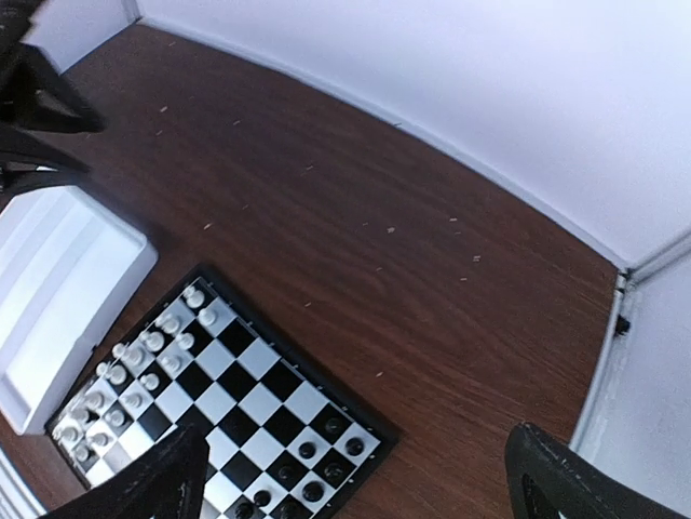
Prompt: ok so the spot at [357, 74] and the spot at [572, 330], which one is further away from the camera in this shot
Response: the spot at [357, 74]

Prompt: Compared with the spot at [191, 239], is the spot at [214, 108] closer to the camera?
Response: nope

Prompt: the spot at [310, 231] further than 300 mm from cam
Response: yep

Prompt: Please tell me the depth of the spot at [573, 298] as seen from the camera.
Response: roughly 426 mm

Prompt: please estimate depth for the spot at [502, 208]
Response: roughly 477 mm

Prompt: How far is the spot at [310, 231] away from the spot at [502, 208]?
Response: roughly 265 mm

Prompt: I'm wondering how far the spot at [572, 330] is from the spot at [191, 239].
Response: roughly 491 mm

